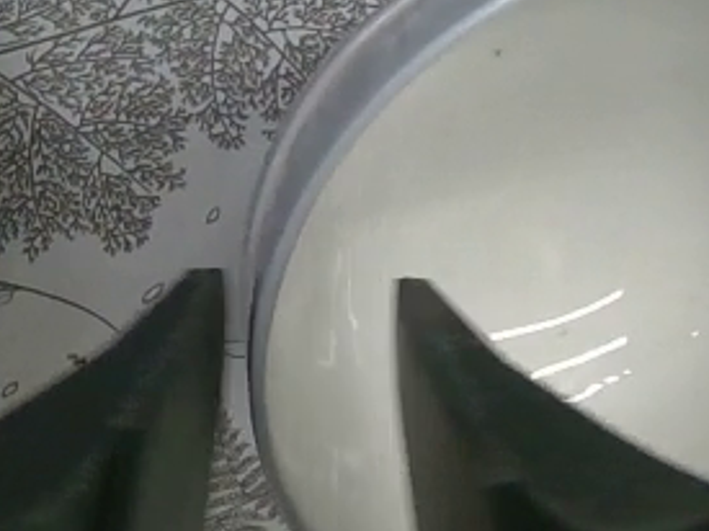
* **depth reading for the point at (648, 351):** 19 cm
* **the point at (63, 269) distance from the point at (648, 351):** 12 cm
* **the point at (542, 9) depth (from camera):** 17 cm
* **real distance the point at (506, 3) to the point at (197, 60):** 11 cm
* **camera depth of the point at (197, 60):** 21 cm
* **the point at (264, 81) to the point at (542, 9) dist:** 7 cm
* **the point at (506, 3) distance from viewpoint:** 12 cm
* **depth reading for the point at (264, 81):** 21 cm
